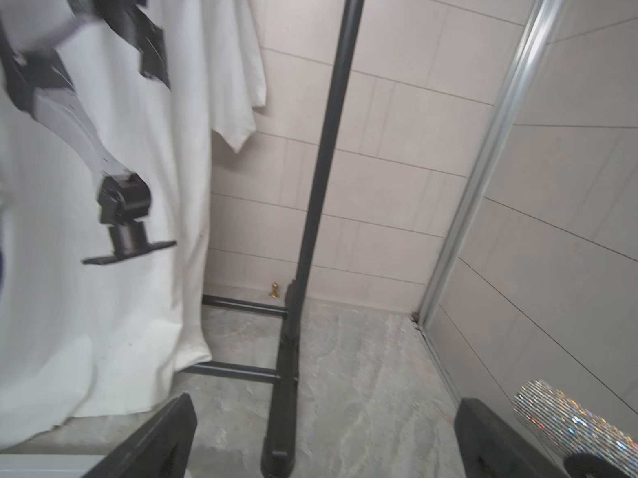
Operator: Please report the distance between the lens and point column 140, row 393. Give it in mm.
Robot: 361 millimetres
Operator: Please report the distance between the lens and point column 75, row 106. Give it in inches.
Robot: 12.0 inches
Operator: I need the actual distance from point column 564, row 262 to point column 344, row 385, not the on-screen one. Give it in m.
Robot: 0.352 metres
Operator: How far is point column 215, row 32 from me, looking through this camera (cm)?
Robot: 43.7 centimetres
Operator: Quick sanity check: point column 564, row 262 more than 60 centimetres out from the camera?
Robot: nope
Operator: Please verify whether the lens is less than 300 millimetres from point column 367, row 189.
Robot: nope
